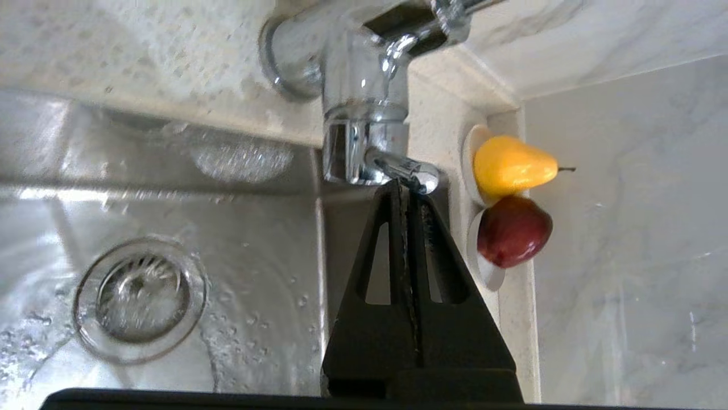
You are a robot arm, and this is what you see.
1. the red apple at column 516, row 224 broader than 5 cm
Yes.
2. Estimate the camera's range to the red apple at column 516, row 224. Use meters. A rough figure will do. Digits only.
0.43
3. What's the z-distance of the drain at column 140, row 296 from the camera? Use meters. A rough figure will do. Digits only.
0.37
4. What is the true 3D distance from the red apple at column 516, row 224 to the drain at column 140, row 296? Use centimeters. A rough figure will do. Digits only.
41
